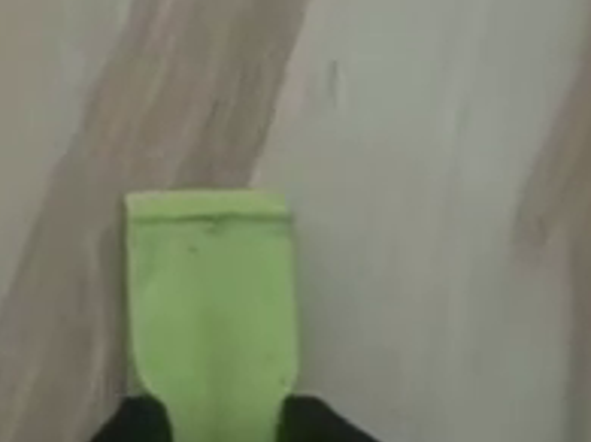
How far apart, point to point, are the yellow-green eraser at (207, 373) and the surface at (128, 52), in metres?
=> Just about 0.047 metres.
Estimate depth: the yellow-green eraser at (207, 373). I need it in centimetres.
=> Roughly 11.1 centimetres.
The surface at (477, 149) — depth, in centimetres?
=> Maybe 13.6 centimetres.
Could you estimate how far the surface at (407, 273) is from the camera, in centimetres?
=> Maybe 12.7 centimetres.
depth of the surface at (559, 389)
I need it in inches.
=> I'd estimate 4.9 inches.
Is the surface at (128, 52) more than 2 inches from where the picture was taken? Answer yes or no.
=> yes
